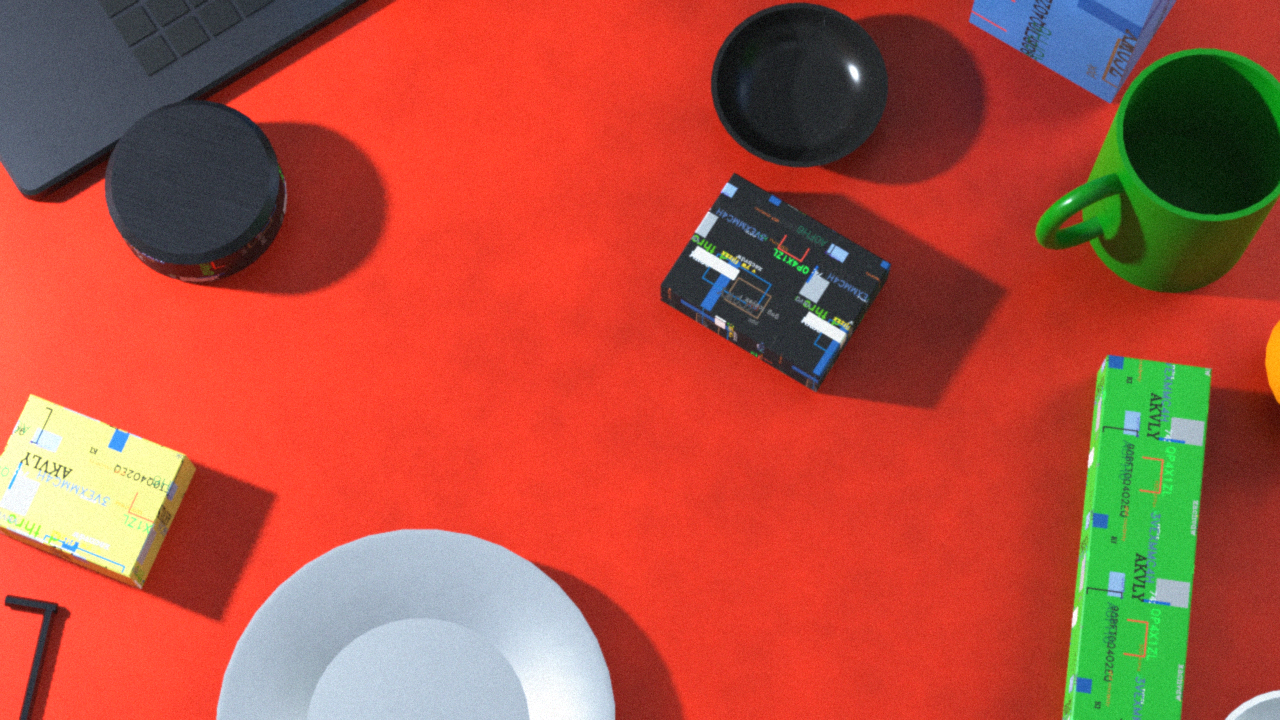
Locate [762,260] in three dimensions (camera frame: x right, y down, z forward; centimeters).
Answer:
(5.9, -4.8, 129.3)

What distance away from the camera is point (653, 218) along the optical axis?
52.28 inches

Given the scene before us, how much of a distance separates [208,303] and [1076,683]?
0.46 meters

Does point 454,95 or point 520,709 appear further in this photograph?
point 454,95

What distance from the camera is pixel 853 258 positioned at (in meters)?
1.29

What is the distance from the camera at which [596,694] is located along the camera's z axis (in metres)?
1.25

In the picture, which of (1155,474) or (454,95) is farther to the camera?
(454,95)

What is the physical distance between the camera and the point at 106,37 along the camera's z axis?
1.35m

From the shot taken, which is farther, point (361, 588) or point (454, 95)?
point (454, 95)

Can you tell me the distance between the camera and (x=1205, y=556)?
4.189 feet

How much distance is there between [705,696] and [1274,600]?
273 millimetres

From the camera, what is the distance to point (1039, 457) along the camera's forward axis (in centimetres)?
129.2

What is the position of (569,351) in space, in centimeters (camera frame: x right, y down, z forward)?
(-3.4, -0.4, 130.9)

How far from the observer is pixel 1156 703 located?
1.23 m

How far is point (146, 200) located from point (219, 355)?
83 millimetres

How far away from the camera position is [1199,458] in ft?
4.12

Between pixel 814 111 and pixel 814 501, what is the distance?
0.651 feet
